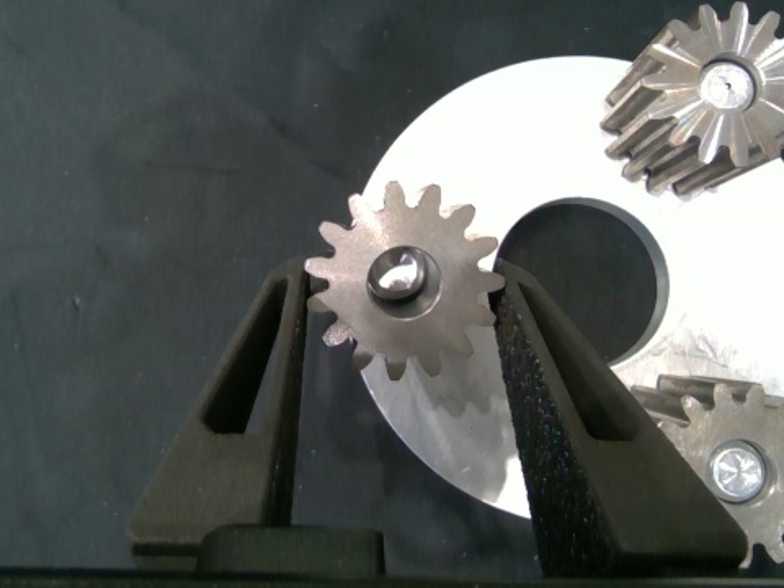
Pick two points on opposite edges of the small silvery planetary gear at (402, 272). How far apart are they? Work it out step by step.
True size ~ 3.7 cm
Endpoints: (392, 182), (413, 357)
Size in pixels = sqrt((413 - 392)**2 + (357 - 182)**2) = 176 px
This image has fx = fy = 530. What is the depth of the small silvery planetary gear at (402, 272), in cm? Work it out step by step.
Depth = focal length * true size / size in pixels = 530 * 3.7 / 176 = 11.1 cm
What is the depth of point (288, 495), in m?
0.083
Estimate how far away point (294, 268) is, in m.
0.113
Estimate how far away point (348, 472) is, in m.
0.162
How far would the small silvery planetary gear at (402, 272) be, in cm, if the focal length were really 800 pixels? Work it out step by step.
Depth = focal length * true size / size in pixels = 800 * 3.7 / 176 = 16.8 cm
